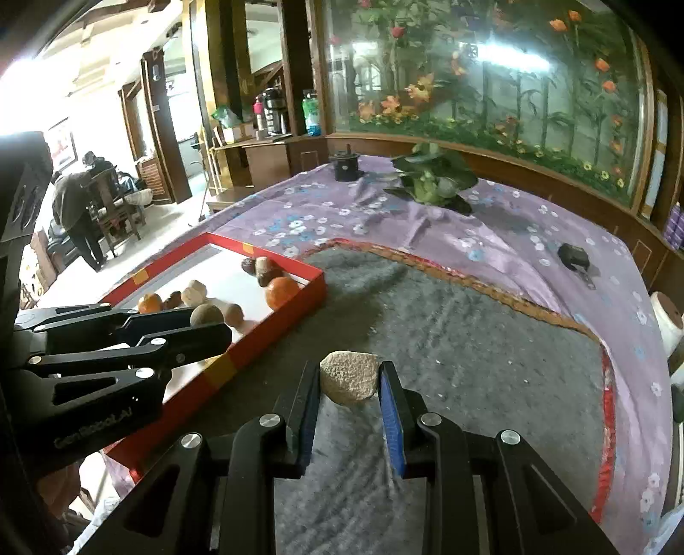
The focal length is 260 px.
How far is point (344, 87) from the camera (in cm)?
114.2
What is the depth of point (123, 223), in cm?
237.4
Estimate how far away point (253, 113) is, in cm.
160.0
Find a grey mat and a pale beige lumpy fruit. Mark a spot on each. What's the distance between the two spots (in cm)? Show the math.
Grey mat: at (470, 341), depth: about 22.2 cm
Pale beige lumpy fruit: at (348, 375), depth: about 11.3 cm
Offset in the image plane: about 11.4 cm
Depth offset = 22.2 - 11.3 = 10.9 cm
Straight-line distance = sqrt(offset in the image plane^2 + depth offset^2) = sqrt(11.4^2 + 10.9^2) = 15.8 cm
